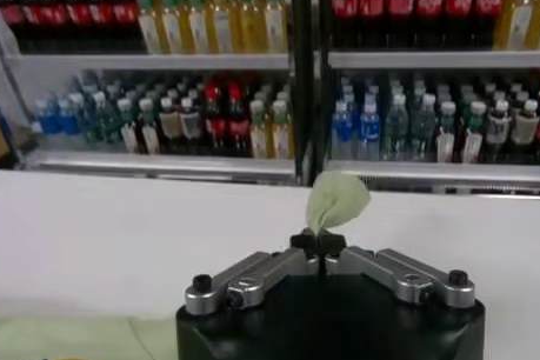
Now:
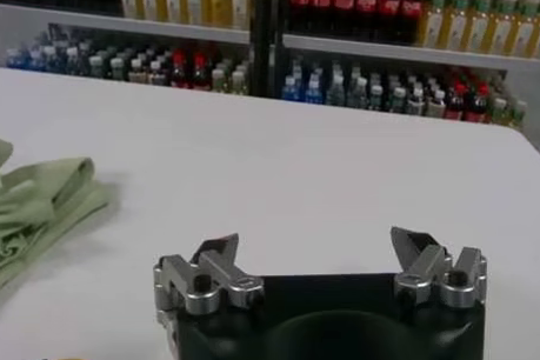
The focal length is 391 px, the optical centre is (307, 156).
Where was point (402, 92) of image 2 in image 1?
[481, 107]
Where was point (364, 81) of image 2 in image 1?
[431, 99]
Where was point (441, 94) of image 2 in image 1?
[533, 105]
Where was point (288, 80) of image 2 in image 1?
[339, 106]
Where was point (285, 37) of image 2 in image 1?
[331, 56]
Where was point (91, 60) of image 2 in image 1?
[119, 104]
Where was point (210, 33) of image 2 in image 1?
[244, 61]
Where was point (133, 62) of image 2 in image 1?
[163, 102]
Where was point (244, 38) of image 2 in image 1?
[283, 62]
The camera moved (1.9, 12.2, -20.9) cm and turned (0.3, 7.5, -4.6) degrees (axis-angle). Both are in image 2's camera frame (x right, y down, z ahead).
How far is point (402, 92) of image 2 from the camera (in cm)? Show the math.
Same point in image 1: (481, 107)
Lens distortion: small
With the camera's turn undone = (481, 107) rotated by (-0.3, -7.5, 4.6) degrees = (426, 123)
Parallax in y = 123 - 92 = 31 px
Pixels from centre = 123 - 156 = -33 px
Depth = (focal length * move down - pixels from centre * move ahead) / parallax = (391 * 12.2 - (-33) * (-20.9)) / 31 = (4770.2 - 689.7) / 31 = 4080.5 / 31 = 131.6 cm
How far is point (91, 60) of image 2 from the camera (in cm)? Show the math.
Same point in image 1: (119, 104)
Lens distortion: small
With the camera's turn undone = (119, 104) rotated by (-0.3, -7.5, 4.6) degrees = (57, 84)
Parallax in x = 57 - 91 = -34 px
Pixels from centre = 57 - 307 = -250 px
Depth = (focal length * move right - pixels from centre * move ahead) / parallax = (391 * 1.9 - (-250) * (-20.9)) / (-34) = (742.9 - 5225) / (-34) = -4482.1 / (-34) = 131.8 cm
